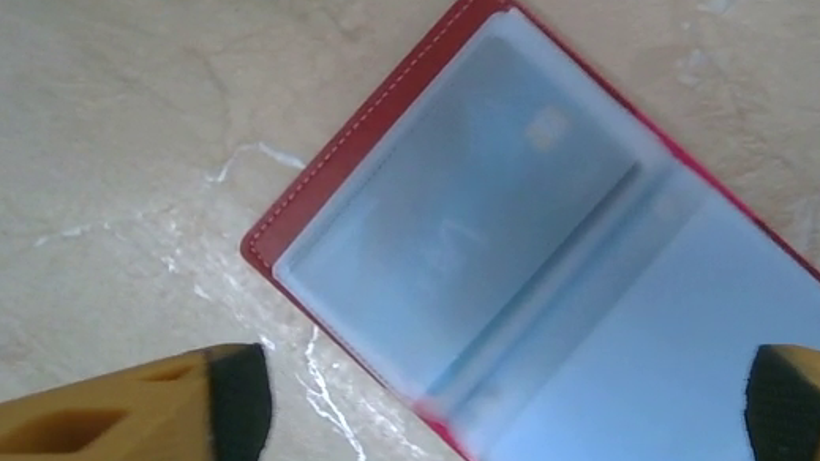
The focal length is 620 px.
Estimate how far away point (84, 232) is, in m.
0.18
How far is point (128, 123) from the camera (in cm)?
18.2
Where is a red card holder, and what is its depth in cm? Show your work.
Pixel: (517, 327)
Edge pixels: (359, 110), (741, 455)
Apparent size = sqrt((741 - 359)^2 + (455 - 110)^2) = 515 px
Physical size ≈ 14.0 cm
Depth = focal length * physical size / apparent size = 620 * 14.0 / 515 = 16.9 cm
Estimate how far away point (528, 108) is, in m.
0.17
